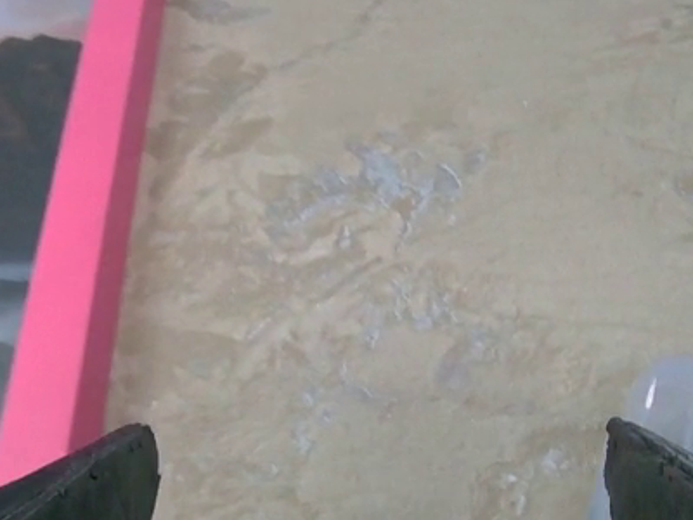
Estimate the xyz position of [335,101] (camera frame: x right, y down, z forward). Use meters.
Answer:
(-0.004, -0.059, 0.288)

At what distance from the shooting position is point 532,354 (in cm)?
22.4

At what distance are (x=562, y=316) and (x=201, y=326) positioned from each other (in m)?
0.11

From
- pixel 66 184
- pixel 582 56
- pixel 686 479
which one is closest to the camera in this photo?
pixel 686 479

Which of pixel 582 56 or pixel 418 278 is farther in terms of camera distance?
pixel 582 56

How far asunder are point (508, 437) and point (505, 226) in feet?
0.24

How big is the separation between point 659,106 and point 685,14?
5.2cm

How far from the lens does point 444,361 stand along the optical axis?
22.5cm

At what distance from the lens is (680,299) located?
9.01 inches

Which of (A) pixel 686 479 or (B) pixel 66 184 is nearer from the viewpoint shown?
(A) pixel 686 479

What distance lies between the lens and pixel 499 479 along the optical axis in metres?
0.20

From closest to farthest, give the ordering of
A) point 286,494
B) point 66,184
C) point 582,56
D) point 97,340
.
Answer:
1. point 286,494
2. point 97,340
3. point 66,184
4. point 582,56

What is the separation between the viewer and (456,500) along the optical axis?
0.20 m

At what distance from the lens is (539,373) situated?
0.723ft

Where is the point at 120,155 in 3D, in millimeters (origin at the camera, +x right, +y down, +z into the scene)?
(-76, -35, 261)

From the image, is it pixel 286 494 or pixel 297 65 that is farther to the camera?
pixel 297 65

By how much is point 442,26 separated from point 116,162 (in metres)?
0.14

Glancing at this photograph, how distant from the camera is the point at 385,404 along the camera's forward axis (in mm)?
220

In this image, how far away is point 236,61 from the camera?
30.4 centimetres

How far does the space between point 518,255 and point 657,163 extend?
0.06 meters

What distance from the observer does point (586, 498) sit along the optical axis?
0.20 m

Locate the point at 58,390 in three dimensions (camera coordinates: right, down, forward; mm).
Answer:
(-80, 37, 212)

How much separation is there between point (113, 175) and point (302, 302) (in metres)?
0.07
